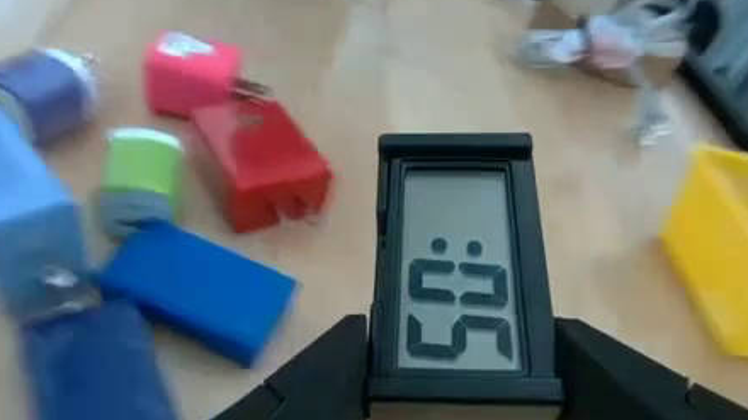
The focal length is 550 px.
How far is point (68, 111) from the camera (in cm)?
23.8
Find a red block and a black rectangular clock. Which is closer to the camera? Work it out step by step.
Red block: at (269, 170), depth ≈ 23.3 cm
Black rectangular clock: at (461, 327), depth ≈ 10.2 cm
Compare the depths: 10.2 < 23.3
Answer: black rectangular clock
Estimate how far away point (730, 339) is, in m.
0.27
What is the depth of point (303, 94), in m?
0.33
